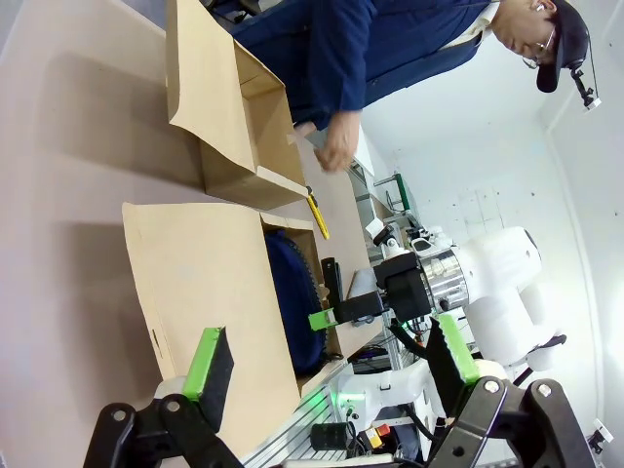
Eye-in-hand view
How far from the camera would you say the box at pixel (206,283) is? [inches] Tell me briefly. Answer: The z-distance from the camera to the box at pixel (206,283) is 12.6 inches.
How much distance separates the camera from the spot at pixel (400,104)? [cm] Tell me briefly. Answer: The spot at pixel (400,104) has a depth from the camera of 320.4 centimetres.
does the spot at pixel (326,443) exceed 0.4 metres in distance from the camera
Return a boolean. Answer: True
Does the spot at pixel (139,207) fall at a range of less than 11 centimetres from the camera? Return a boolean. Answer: False
